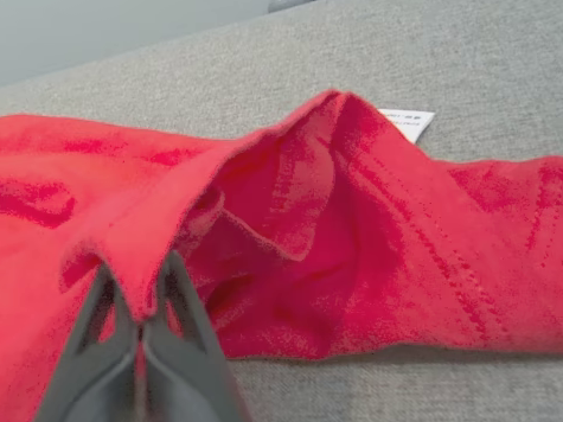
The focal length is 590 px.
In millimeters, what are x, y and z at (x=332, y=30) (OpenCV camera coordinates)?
(24, -90, 307)

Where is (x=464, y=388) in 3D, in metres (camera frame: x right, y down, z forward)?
(0.043, 0.044, 0.158)

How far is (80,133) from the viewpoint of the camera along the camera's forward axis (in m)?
0.238

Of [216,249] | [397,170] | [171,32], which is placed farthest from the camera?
[171,32]

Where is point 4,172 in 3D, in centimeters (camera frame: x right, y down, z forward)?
(-11.5, -1.7, 22.7)

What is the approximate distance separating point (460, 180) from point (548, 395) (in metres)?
0.068

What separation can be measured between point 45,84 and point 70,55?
1.127ft

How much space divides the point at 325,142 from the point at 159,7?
52.9 centimetres

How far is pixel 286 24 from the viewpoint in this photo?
32.7 centimetres

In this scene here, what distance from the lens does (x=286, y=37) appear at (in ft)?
1.030

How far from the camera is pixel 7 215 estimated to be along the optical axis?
231 mm

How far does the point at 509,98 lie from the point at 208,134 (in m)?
0.111

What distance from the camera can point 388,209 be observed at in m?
0.167

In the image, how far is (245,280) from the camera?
0.163 meters

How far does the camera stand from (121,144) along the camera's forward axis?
0.235m

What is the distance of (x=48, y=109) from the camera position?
0.325 meters

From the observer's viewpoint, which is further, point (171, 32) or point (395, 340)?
point (171, 32)

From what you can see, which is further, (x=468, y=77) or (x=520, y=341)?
(x=468, y=77)

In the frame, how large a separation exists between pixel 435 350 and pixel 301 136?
0.066m

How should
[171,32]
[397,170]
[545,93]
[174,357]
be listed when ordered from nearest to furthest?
[174,357]
[397,170]
[545,93]
[171,32]

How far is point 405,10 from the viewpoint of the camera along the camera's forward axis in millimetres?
303

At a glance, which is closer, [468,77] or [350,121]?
[350,121]

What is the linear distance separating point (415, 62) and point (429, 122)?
43 mm
